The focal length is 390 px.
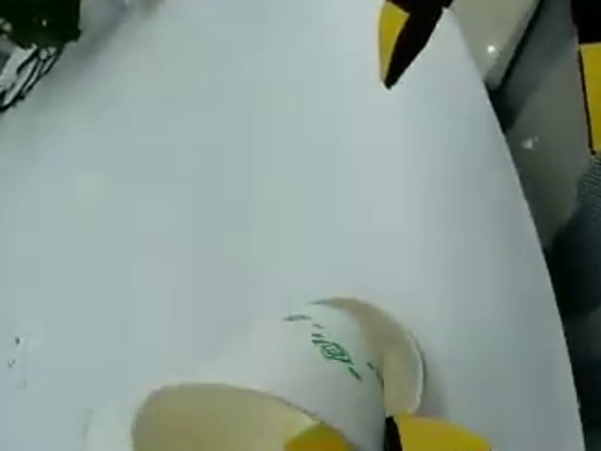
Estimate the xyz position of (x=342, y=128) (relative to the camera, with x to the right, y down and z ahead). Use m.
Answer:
(0.035, -0.085, 0.339)

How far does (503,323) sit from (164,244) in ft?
0.985

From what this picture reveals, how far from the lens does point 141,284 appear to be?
14.00 inches

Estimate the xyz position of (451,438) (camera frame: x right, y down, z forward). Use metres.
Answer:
(0.035, 0.053, 0.081)

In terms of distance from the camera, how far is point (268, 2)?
0.465 m

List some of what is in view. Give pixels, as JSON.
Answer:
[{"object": "held cup", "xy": [242, 416]}]

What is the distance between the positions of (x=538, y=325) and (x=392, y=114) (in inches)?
8.34

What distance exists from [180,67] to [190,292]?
30.0 centimetres

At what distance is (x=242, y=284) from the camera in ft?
1.033

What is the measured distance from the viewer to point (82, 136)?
1.652ft

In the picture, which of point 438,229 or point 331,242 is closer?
point 438,229

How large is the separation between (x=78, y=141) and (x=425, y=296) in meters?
0.511

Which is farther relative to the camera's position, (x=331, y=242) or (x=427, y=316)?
(x=331, y=242)

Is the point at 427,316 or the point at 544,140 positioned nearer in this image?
the point at 427,316

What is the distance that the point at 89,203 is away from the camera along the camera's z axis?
1.425ft

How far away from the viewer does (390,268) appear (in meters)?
0.277

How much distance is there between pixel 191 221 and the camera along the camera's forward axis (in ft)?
1.178

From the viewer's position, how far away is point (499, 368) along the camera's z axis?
0.732 feet
